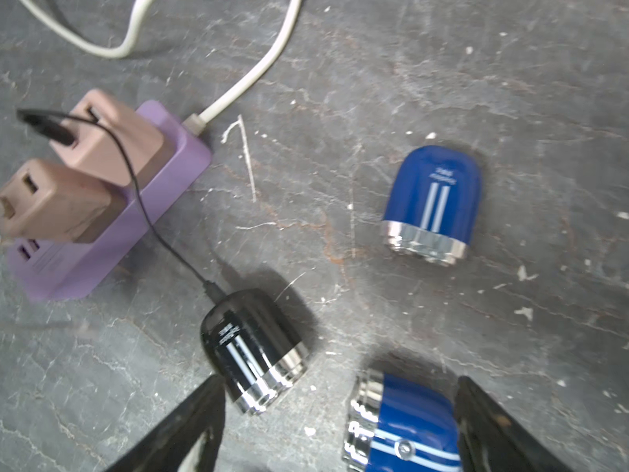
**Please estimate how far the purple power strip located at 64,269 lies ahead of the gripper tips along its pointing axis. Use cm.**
9.3 centimetres ahead.

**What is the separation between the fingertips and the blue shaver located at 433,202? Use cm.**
roughly 11.0 centimetres

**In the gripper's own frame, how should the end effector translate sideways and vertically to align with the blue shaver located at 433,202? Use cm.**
It's 5.4 centimetres to the right and 3.3 centimetres up in the gripper's frame.

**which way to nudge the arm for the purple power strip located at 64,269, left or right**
Left, as far as I can tell.

